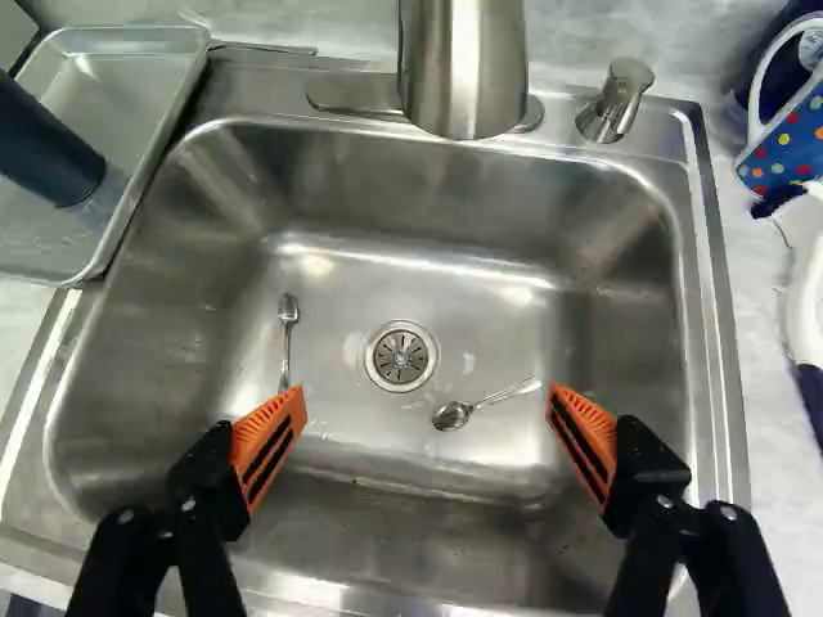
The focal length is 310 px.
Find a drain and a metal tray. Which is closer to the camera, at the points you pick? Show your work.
Drain: at (401, 352), depth: about 48.4 cm
Metal tray: at (118, 84), depth: about 35.4 cm
Comparison: 35.4 < 48.4
Closer: metal tray
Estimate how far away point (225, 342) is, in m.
0.440
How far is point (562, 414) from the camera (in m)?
0.161
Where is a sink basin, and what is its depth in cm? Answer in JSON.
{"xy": [542, 253], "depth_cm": 46.0}
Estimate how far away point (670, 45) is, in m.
0.315
